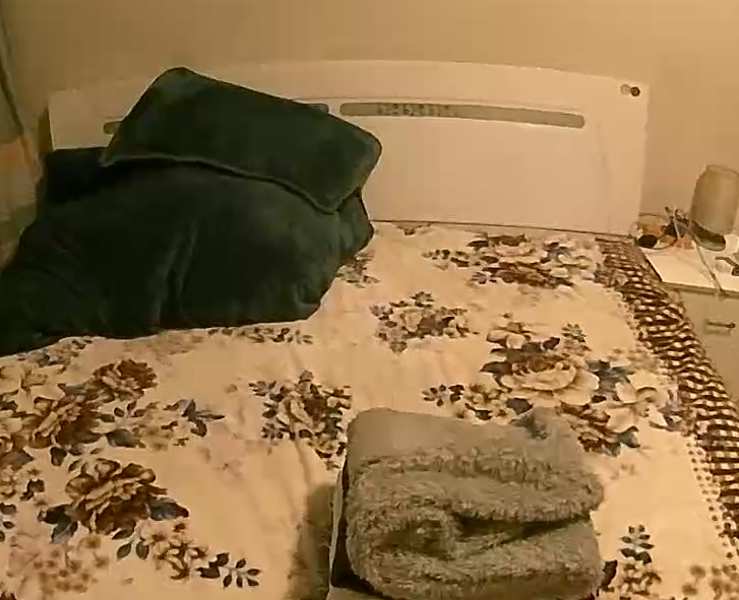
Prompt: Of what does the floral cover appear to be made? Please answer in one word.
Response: Fabric

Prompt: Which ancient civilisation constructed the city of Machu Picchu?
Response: The Inca civilisation

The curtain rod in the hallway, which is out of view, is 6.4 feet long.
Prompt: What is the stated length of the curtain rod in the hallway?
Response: 6.4 feet

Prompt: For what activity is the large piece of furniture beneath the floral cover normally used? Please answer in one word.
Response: Sleeping

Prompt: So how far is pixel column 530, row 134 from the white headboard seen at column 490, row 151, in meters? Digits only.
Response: 0.12

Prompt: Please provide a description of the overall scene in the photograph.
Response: The photograph shows a bed with a pale headboard and a cream cover patterned with brown and blue flowers. A heap of dark green soft items rests near the headboard, and a folded, fluffy grey item lies towards the front. At the right, a small bedside cabinet holds a pale cylindrical object and assorted clutter.

